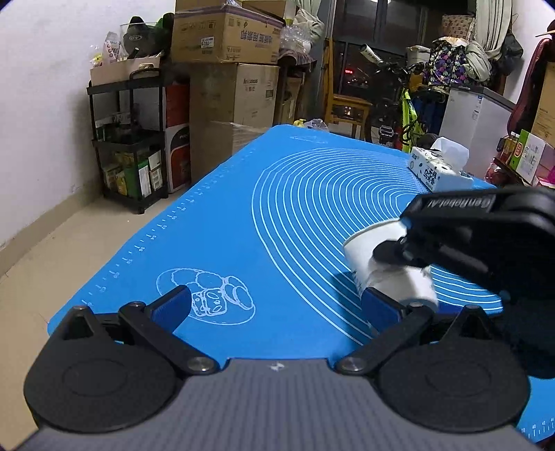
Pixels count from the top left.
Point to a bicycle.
(x=402, y=103)
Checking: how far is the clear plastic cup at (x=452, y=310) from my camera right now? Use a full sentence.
No clear plastic cup in view, so I can't say.
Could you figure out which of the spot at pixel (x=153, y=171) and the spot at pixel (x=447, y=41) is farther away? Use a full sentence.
When the spot at pixel (x=153, y=171) and the spot at pixel (x=447, y=41) are compared by camera distance, the farther is the spot at pixel (x=447, y=41).
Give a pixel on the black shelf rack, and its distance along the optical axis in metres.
(x=131, y=138), 0.841 m
